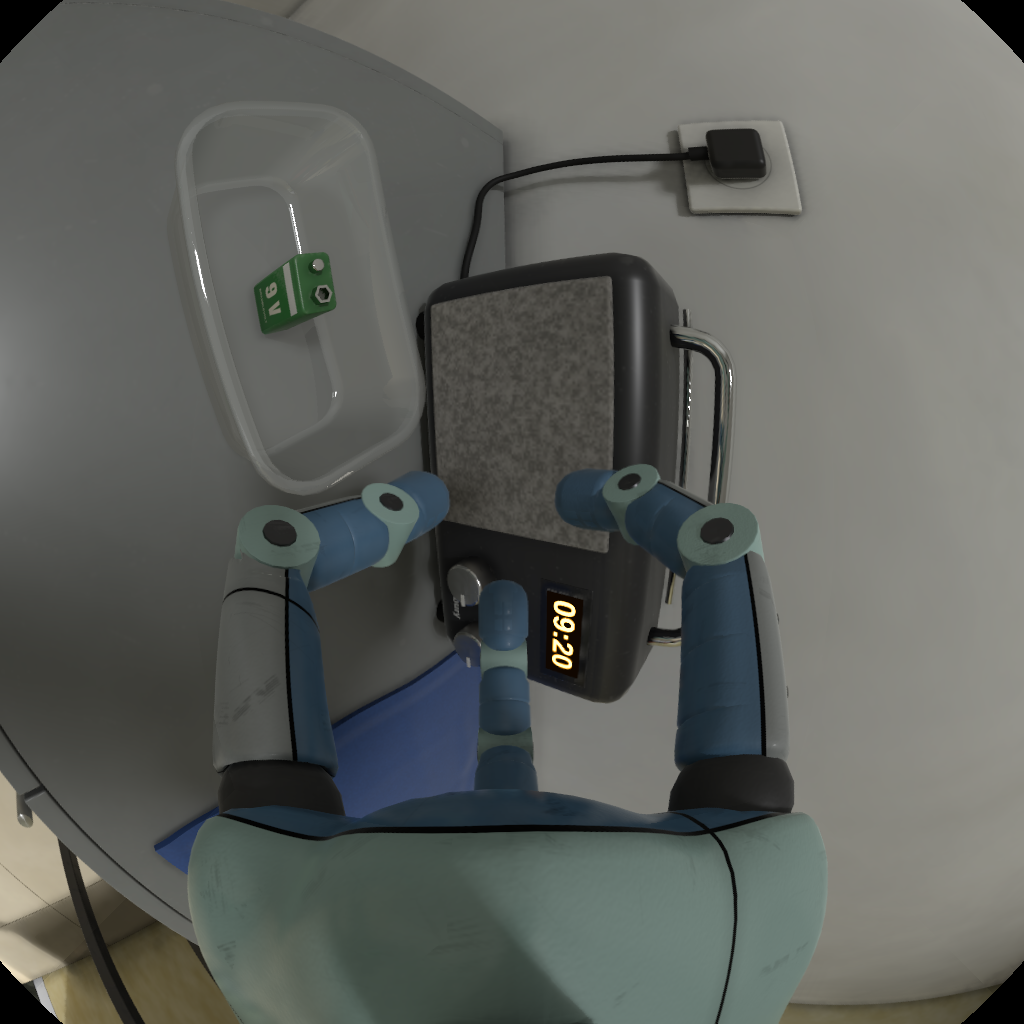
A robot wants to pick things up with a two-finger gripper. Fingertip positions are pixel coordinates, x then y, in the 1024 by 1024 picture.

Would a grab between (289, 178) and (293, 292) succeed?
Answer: No

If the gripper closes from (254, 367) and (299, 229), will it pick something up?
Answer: Yes

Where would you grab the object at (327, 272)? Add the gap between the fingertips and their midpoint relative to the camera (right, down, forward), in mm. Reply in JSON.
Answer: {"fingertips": [[271, 251], [306, 342]], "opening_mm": 48, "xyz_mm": [-100, -97, 148]}

